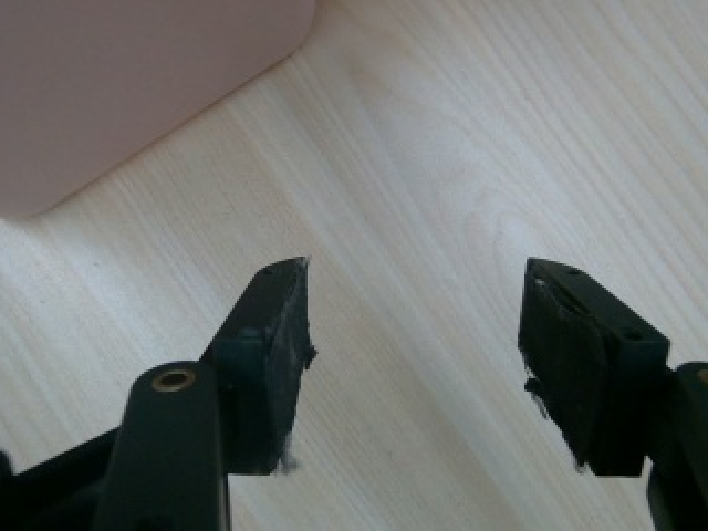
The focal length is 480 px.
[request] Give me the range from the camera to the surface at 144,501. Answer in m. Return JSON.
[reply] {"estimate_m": 0.050}
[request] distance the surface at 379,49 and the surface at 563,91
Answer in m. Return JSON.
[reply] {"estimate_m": 0.083}
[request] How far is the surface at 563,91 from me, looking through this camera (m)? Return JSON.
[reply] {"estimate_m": 0.208}
